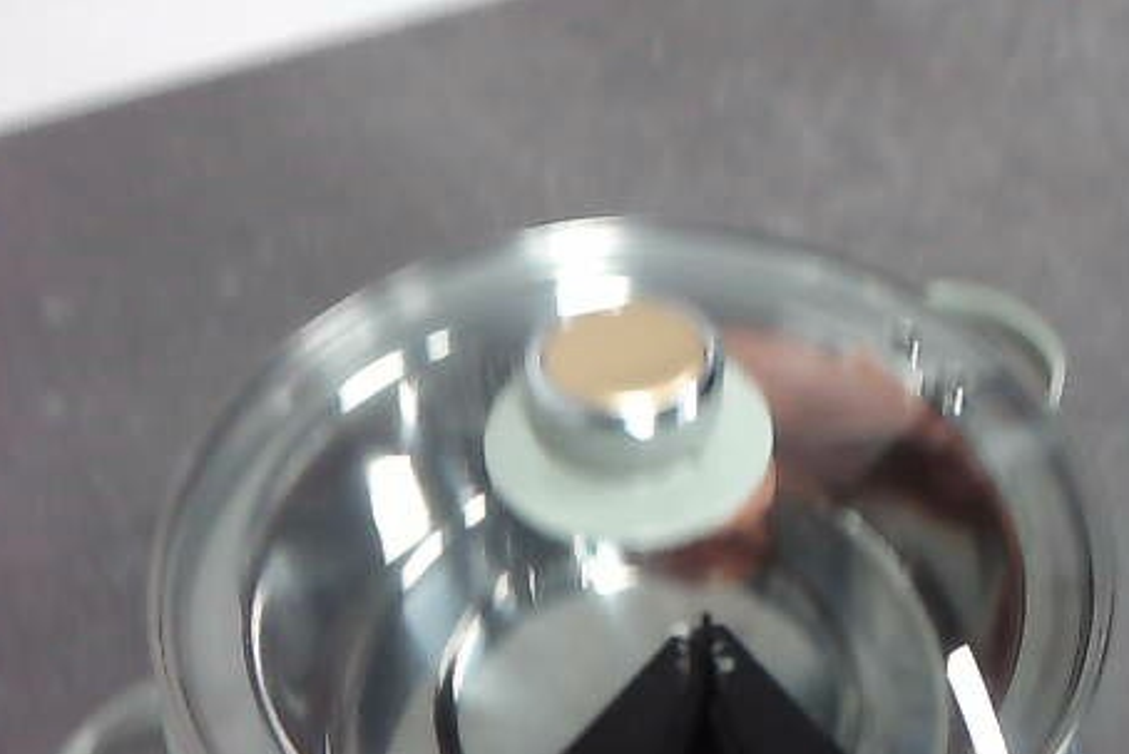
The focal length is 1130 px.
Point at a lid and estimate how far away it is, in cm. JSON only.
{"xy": [560, 446], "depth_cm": 26.2}
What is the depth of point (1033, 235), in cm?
59.9
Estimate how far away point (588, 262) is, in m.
0.376
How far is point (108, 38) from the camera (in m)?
0.679
